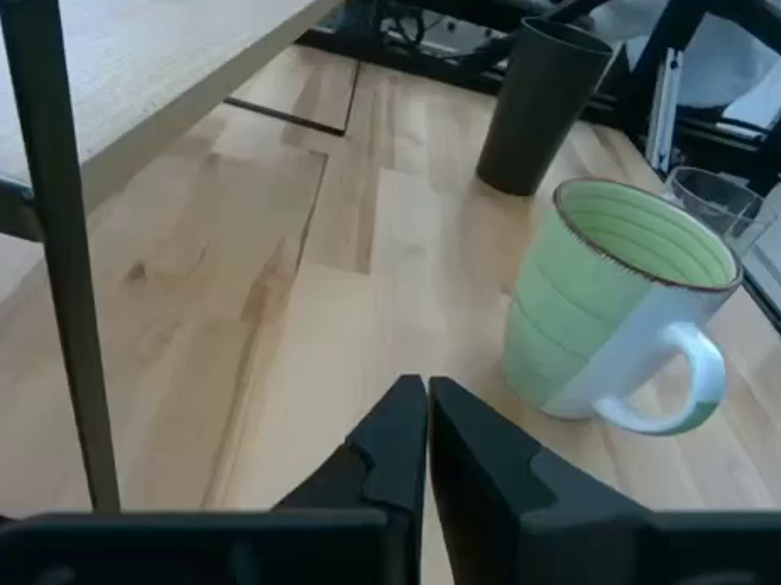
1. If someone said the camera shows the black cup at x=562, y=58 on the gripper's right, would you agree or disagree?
Agree
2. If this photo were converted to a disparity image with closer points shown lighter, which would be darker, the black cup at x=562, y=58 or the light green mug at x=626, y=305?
The black cup
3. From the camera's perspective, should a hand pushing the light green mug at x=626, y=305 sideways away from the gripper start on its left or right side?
Left
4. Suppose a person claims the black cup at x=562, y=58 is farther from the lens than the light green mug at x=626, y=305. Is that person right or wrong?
Right
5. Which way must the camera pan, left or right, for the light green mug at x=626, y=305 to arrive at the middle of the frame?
Right
